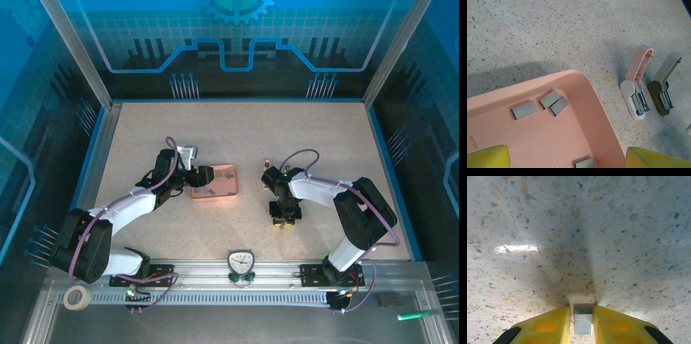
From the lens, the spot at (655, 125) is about 0.331 m away.
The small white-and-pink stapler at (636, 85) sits 0.299 m from the camera.
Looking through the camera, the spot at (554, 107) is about 0.220 m away.
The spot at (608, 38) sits 0.342 m from the camera.
